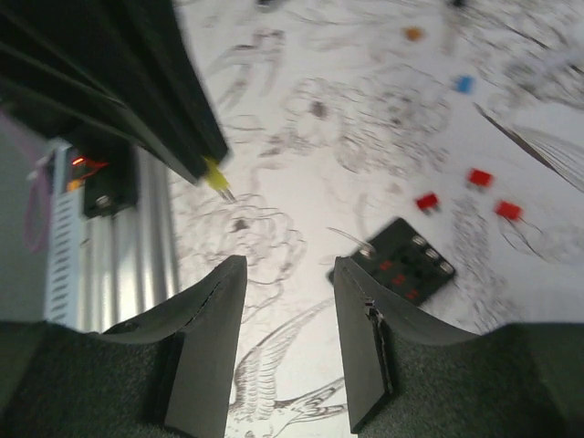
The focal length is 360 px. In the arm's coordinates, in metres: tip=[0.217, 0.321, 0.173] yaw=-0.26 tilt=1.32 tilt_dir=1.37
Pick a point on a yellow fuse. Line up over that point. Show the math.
Yellow fuse: at (217, 182)
Going straight down, the gripper lands at: (337, 325)
Gap right in the image ≈ -0.017 m
Gap up in the image ≈ 0.024 m
Image right, in the arm's axes = (cos(yaw), sin(yaw)) = (cos(-0.26), sin(-0.26)) = (0.966, -0.257)
Image up, in the arm's axes = (-sin(yaw), cos(yaw)) = (0.257, 0.966)
Move = gap right · image right + gap up · image up = -0.017 · (0.966, -0.257) + 0.024 · (0.257, 0.966) = (-0.010, 0.028) m
Target = tip + move = (0.217, 0.321) + (-0.010, 0.028) = (0.207, 0.349) m
Length of the move = √((-0.010)² + 0.028²) = 0.030 m
Lined up before the move (within 0.02 m)? 0.030 ≥ 0.02, so no
